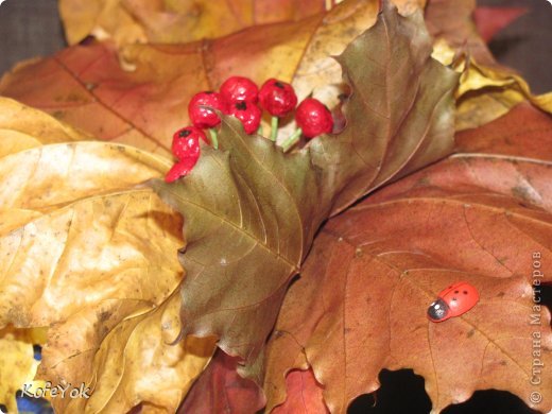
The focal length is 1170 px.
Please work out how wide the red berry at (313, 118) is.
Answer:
Approx. 0.010 metres
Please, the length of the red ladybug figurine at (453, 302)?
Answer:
Approx. 0.013 metres
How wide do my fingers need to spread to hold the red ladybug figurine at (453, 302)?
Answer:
Approx. 0.007 metres
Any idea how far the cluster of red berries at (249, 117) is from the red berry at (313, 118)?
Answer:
Approx. 0.017 metres
